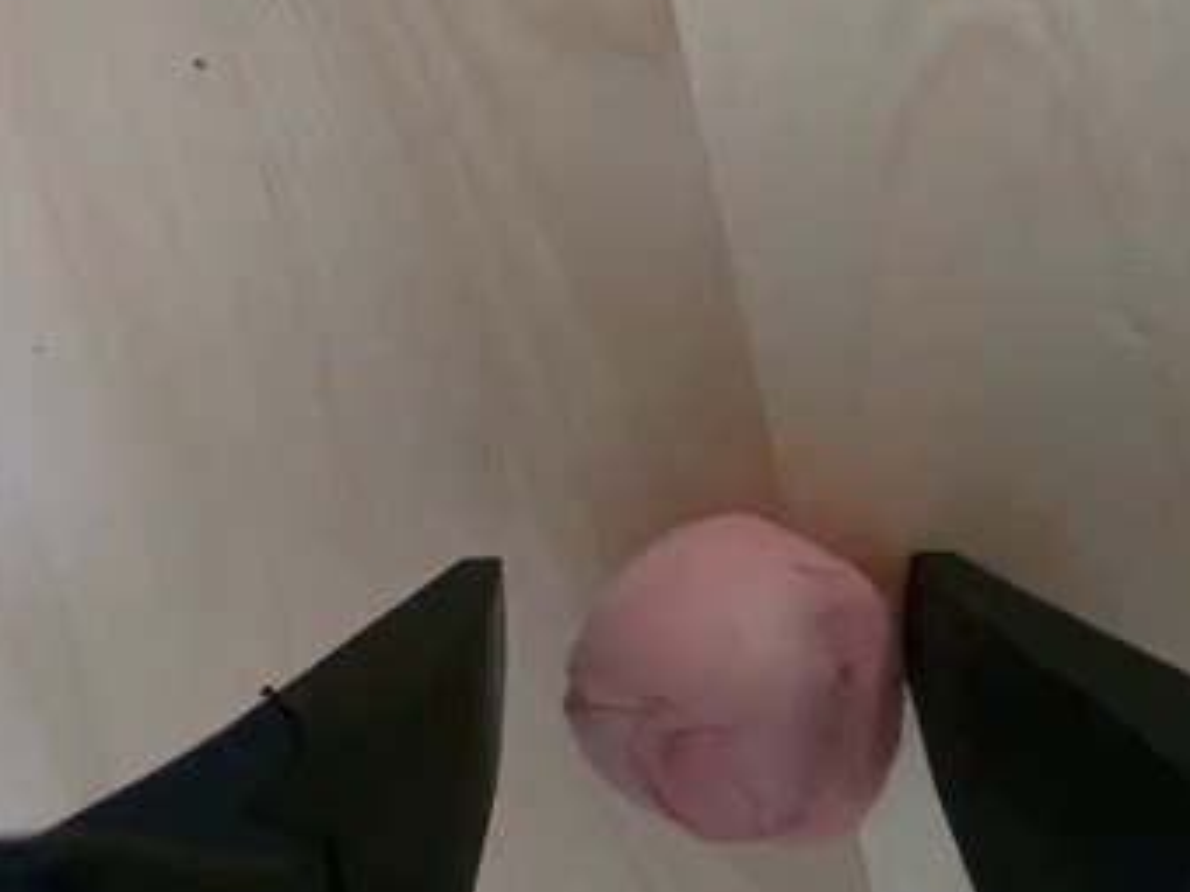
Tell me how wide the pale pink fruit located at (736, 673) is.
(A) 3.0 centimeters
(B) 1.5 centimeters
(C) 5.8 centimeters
(A)

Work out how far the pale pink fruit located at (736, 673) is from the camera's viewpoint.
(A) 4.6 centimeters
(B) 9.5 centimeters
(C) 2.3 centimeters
(B)

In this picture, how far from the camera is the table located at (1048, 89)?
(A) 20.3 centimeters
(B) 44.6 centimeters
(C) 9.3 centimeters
(C)

